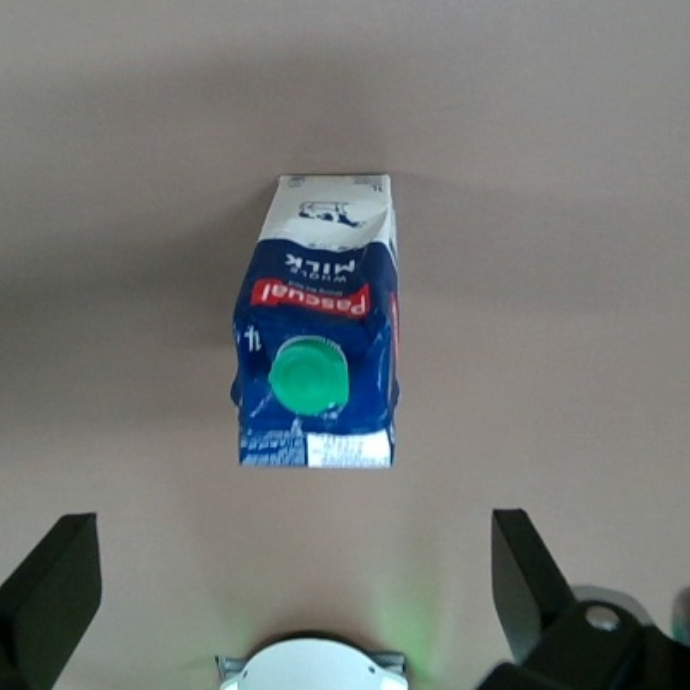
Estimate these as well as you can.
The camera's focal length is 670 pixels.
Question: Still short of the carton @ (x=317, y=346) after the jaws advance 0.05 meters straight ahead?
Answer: Yes

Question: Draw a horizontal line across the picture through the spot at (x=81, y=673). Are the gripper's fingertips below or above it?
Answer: Above

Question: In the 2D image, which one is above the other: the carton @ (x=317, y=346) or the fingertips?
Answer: The carton @ (x=317, y=346)

